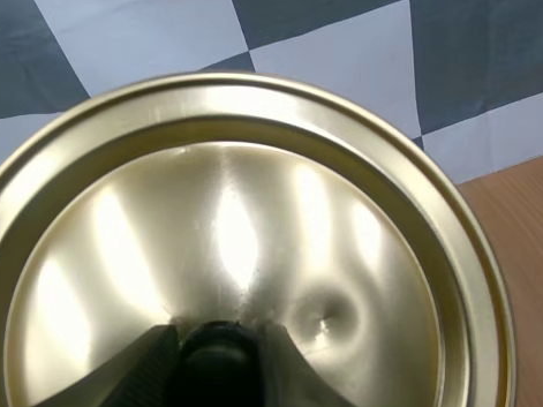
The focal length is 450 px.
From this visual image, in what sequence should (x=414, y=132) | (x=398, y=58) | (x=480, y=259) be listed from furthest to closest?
(x=414, y=132)
(x=398, y=58)
(x=480, y=259)

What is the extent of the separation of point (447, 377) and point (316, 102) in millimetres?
100

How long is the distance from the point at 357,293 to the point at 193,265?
0.183 feet

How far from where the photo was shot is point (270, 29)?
0.43 metres

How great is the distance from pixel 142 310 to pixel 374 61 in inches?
15.43

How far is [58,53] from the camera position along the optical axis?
0.41 meters

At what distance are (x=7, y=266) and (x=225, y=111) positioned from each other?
88mm

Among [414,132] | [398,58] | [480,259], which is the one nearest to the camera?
[480,259]

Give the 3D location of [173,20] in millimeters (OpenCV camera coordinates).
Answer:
(-88, -163, 407)

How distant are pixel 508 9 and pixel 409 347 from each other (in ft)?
1.40

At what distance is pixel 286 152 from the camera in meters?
0.15

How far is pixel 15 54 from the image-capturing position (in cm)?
40.4

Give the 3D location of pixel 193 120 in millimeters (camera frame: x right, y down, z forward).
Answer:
(-26, -27, 150)

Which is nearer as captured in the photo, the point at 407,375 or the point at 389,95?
the point at 407,375

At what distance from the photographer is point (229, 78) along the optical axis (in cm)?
15.0

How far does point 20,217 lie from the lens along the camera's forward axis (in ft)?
0.47

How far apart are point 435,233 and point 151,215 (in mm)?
94

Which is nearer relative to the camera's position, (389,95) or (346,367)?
(346,367)

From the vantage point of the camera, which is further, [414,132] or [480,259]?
[414,132]

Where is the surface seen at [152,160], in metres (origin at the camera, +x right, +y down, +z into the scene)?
(-0.041, -0.014, 0.154)

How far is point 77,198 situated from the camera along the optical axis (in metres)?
0.15

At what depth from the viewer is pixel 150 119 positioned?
150mm

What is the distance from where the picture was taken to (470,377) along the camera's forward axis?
13.8 cm
